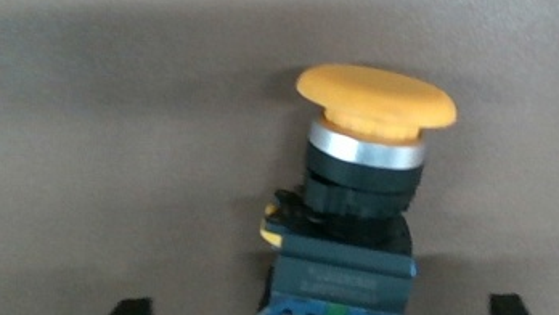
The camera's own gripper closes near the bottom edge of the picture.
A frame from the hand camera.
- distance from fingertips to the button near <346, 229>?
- 3.1 centimetres away.
